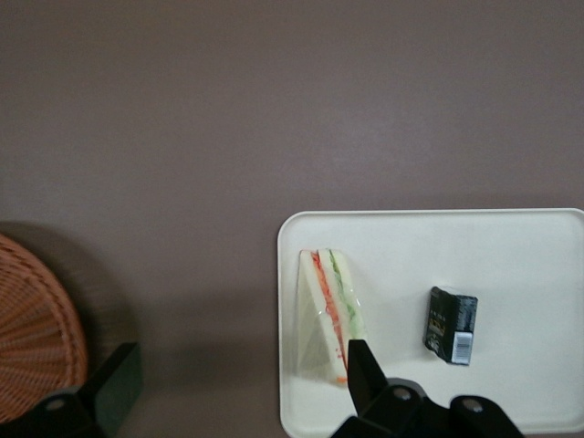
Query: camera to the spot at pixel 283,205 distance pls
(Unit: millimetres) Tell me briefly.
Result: Roughly 408 millimeters.
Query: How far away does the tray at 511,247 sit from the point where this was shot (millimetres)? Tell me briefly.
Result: Around 420 millimeters.
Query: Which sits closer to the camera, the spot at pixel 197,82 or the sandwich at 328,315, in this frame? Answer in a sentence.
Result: The sandwich at 328,315 is in front.
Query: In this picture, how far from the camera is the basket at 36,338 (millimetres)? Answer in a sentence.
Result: It's about 381 millimeters away.
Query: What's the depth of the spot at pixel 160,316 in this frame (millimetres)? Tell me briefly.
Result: 404 millimeters from the camera.
